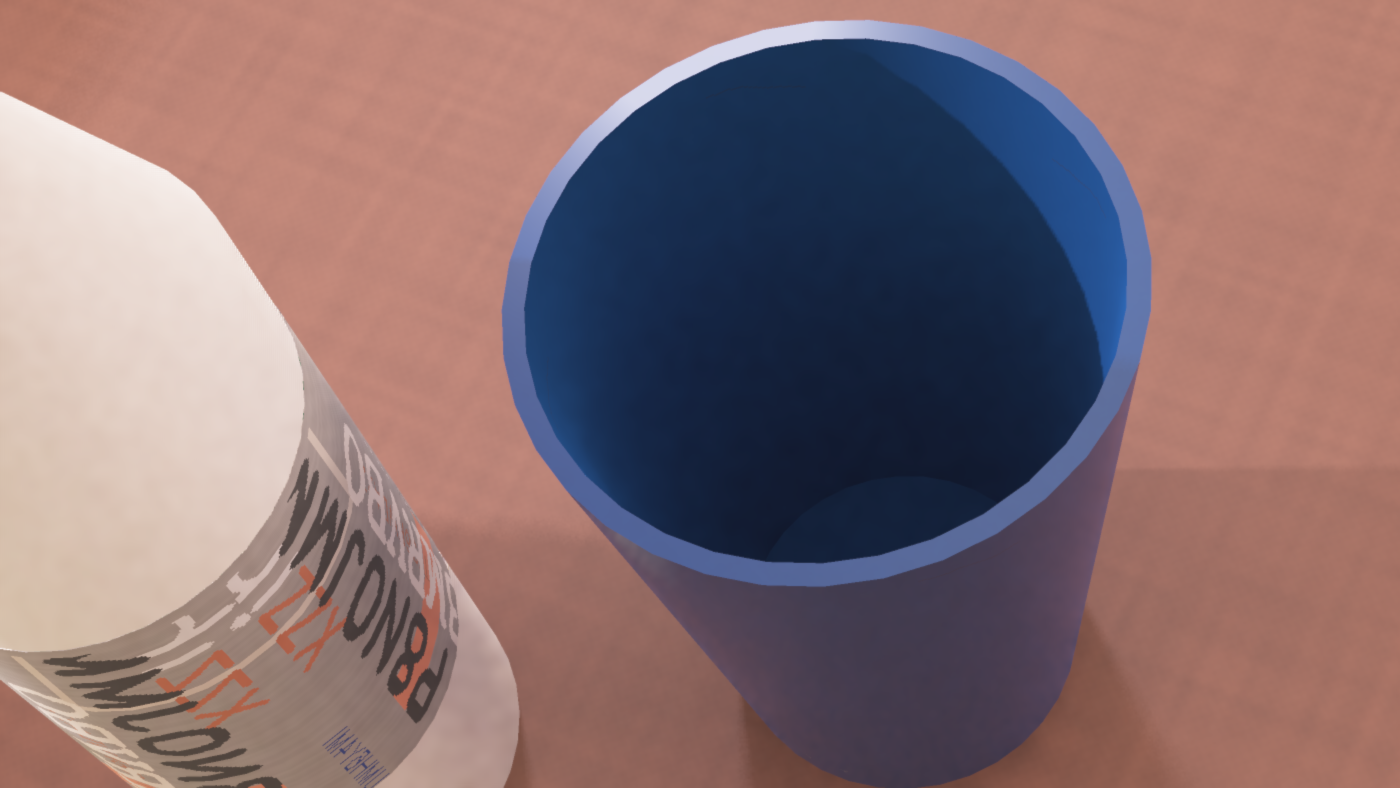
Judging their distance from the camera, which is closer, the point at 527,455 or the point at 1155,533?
the point at 1155,533

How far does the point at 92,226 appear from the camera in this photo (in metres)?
0.254

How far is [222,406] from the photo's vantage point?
0.270 metres

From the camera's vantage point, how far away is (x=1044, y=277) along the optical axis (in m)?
0.326

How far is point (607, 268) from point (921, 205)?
48mm

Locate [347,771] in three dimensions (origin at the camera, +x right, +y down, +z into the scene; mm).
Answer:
(-52, 56, 340)

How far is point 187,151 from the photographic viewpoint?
18.28 inches

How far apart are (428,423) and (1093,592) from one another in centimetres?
12.6

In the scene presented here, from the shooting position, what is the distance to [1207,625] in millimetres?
380

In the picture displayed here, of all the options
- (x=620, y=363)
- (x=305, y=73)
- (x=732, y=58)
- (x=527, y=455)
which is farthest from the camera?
(x=305, y=73)

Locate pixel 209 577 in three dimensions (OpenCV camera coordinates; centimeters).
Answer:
(-6.1, 2.3, 28.3)

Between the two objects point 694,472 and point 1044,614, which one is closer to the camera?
point 1044,614

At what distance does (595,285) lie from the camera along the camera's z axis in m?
0.318

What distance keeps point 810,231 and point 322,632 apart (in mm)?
94

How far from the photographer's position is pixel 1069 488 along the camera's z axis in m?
0.277

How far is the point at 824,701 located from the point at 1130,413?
103 millimetres

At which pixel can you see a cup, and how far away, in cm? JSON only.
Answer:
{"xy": [844, 376], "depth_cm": 37.3}

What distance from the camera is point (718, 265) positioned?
1.115 feet
